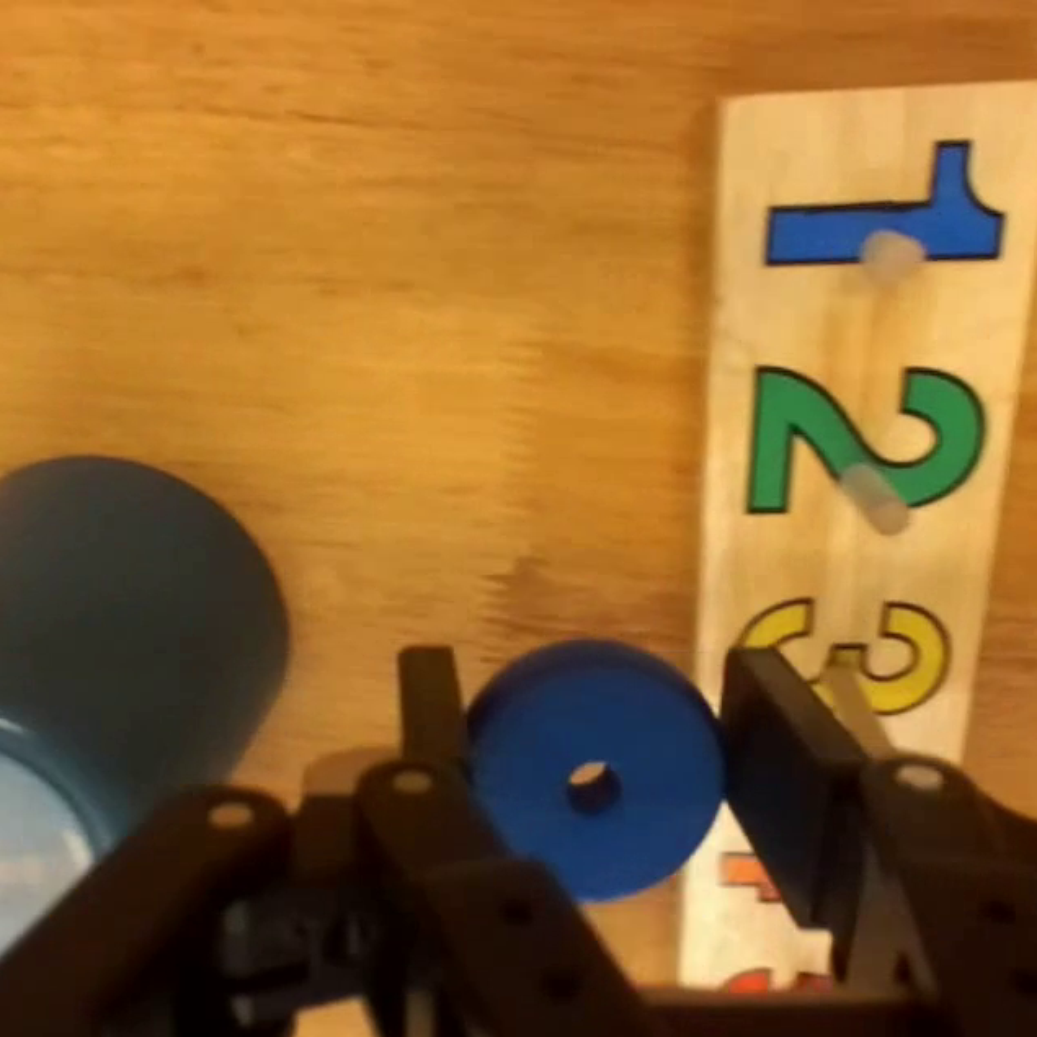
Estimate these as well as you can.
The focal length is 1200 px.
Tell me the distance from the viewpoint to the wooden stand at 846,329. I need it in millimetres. 220 mm from the camera.
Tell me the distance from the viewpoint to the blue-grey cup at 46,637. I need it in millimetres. 192 mm from the camera.
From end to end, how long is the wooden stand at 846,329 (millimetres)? Estimated 110 mm.
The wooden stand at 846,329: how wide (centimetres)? About 5.6 cm, judging by the image.
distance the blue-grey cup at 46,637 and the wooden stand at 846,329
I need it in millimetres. ~152 mm
